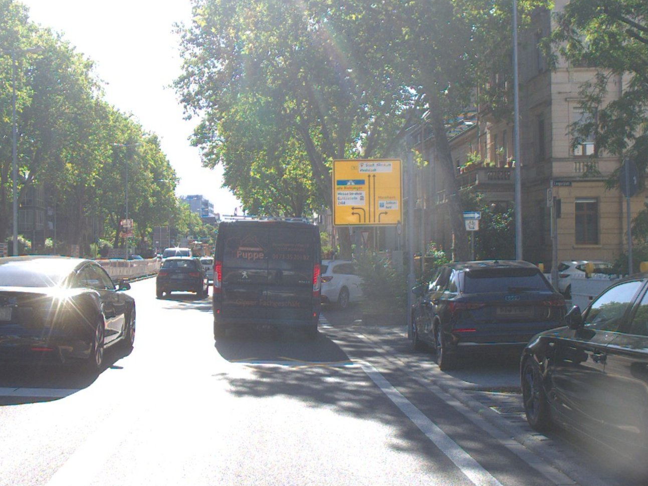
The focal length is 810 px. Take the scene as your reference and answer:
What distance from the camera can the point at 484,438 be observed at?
685 cm

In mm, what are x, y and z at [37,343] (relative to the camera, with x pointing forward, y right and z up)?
(8928, -3214, -1081)

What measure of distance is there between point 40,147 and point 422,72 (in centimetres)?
5091

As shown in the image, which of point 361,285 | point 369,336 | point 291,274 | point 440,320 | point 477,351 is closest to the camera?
point 477,351

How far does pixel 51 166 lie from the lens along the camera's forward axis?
221ft

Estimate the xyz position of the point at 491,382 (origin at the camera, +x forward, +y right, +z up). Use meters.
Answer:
(9.83, 2.01, -1.60)

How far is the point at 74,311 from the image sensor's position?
370 inches

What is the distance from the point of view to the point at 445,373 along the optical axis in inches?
425

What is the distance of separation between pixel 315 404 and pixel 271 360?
371 centimetres

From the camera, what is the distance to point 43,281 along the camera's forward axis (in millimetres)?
9429

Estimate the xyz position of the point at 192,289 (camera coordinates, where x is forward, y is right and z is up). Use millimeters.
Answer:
(27919, -4589, -1536)

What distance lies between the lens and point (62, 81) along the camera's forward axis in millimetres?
65244

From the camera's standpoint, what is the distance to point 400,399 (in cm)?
892

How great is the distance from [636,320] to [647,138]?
709 inches

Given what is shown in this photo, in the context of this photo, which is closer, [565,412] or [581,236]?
[565,412]

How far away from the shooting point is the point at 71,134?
233 ft

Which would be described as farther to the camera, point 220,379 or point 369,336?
point 369,336

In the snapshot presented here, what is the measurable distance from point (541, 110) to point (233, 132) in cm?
1520

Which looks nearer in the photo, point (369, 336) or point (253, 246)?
point (253, 246)

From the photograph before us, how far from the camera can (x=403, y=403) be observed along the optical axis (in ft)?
28.1

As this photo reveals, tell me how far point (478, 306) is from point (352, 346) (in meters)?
3.99

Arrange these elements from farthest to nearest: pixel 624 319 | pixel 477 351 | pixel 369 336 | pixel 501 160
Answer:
pixel 501 160 → pixel 369 336 → pixel 477 351 → pixel 624 319

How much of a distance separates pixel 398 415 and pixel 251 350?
18.3 ft
